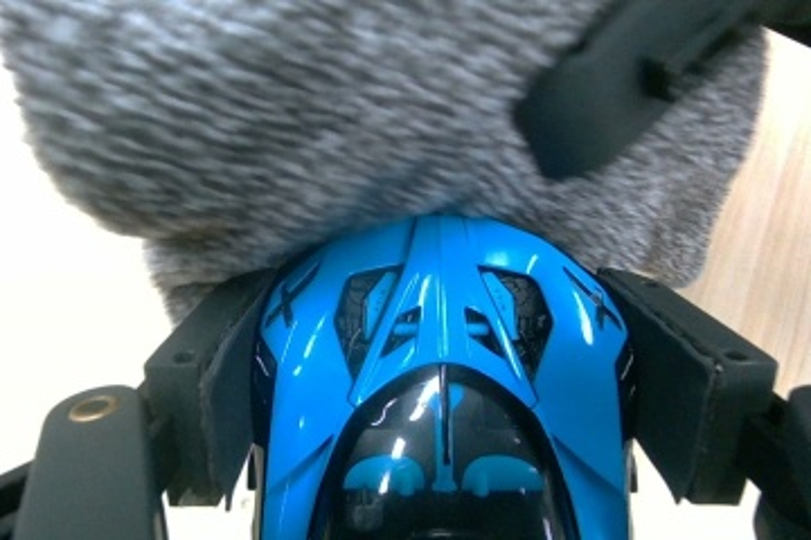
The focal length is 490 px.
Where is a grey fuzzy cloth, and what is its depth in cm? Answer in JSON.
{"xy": [253, 127], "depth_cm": 7.0}
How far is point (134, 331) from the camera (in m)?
0.17
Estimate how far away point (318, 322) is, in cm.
7.6
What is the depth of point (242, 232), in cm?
8.6
